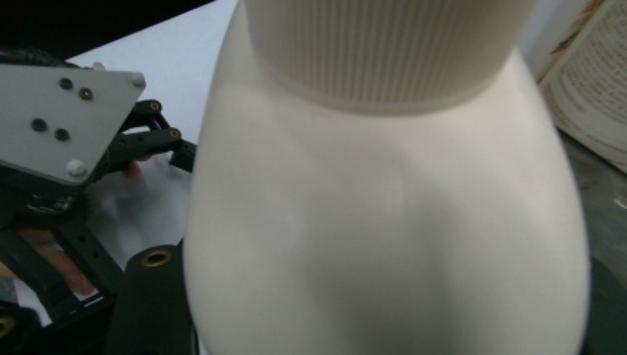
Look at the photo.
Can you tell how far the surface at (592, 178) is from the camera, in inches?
7 in

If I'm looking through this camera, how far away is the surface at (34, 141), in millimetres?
118 mm

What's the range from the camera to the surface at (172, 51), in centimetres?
33 cm

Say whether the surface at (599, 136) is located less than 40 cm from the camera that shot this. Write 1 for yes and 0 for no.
1

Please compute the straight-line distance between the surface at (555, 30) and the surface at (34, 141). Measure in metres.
0.24 m

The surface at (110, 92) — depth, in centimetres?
14 cm

